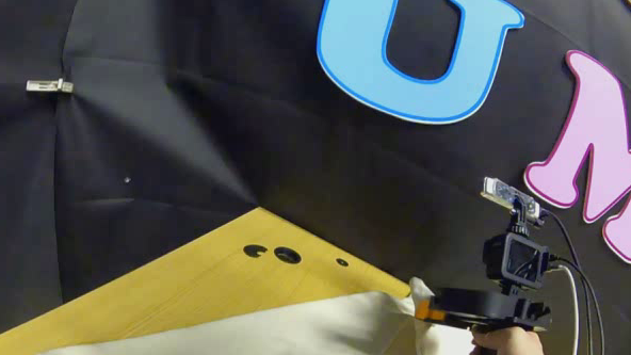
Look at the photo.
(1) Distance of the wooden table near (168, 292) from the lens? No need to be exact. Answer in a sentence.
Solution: Measured from the camera, the wooden table near (168, 292) is 41 centimetres away.
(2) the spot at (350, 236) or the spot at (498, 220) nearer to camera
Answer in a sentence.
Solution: In the depth comparison of the spot at (350, 236) and the spot at (498, 220), the closer one is the spot at (498, 220).
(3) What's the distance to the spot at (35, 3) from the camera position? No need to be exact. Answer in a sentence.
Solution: In this image, the depth of the spot at (35, 3) is roughly 41 centimetres.
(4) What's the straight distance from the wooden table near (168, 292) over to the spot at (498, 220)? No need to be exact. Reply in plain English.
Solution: Straight-line distance, the wooden table near (168, 292) to the spot at (498, 220): 56 centimetres.
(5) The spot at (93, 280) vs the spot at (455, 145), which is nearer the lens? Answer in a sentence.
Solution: Depth-wise, of the spot at (93, 280) and the spot at (455, 145), the nearer is the spot at (455, 145).
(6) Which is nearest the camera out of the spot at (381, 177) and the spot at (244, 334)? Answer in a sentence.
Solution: Checking the spot at (381, 177) against the spot at (244, 334), the one with less depth is the spot at (244, 334).
